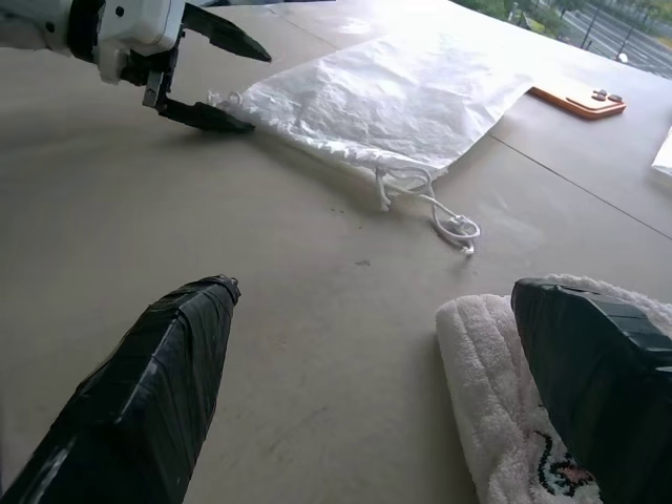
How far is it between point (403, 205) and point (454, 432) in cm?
14.8

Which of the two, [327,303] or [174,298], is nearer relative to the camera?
[174,298]

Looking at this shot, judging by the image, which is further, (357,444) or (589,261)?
(589,261)

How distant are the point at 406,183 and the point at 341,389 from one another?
0.150 m

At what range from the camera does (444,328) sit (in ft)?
0.619

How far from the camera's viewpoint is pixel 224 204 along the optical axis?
10.51 inches

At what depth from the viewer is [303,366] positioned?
190mm

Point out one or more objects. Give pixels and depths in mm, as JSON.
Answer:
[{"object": "towel", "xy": [494, 421], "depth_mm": 149}]

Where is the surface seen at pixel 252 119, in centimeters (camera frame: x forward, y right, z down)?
(32.6, -6.2, -10.5)

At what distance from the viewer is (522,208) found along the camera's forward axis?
0.281 meters

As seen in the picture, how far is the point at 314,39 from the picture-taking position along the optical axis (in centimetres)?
50.2

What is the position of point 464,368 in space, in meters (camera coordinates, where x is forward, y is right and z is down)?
(0.168, 0.053, 0.046)

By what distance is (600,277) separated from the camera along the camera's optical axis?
24.0 cm

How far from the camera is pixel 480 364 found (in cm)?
16.6

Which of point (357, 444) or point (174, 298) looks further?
point (357, 444)

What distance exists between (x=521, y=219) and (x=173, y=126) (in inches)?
10.60

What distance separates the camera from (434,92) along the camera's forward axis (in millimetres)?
351

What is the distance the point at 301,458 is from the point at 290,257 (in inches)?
4.27
